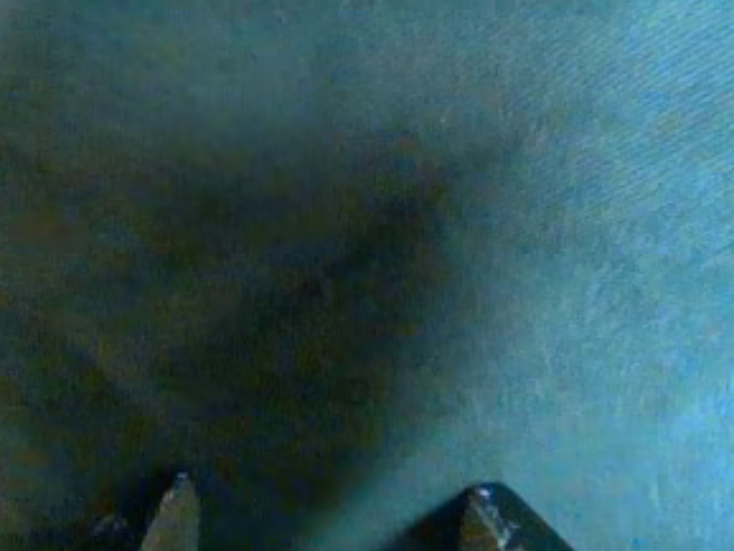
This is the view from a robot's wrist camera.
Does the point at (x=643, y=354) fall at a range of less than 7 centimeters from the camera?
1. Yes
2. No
2
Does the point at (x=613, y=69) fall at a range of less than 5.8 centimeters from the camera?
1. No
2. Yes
1
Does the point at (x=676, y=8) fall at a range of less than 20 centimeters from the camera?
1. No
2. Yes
2
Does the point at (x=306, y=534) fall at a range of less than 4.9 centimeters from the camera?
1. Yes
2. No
2
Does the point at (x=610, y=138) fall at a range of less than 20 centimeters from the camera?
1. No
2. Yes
2
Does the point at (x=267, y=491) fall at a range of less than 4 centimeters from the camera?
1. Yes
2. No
2
